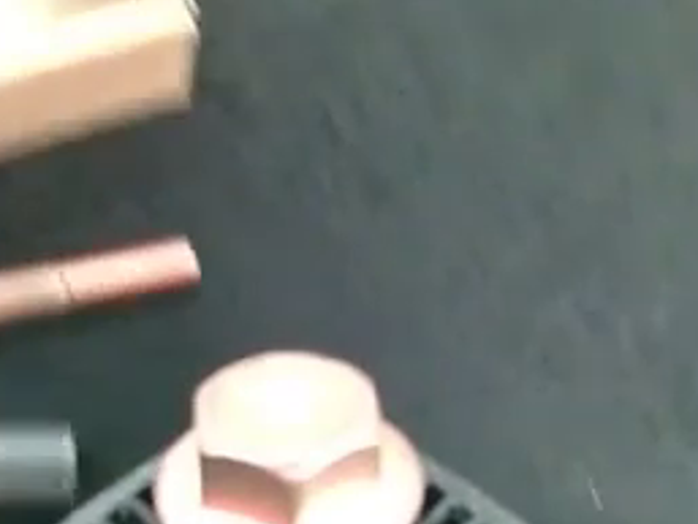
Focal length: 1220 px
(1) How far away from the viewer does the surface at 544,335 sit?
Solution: 27.8 cm
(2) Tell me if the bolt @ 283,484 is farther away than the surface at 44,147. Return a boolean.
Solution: false
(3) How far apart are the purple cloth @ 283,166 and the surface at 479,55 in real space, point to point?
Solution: not in frame
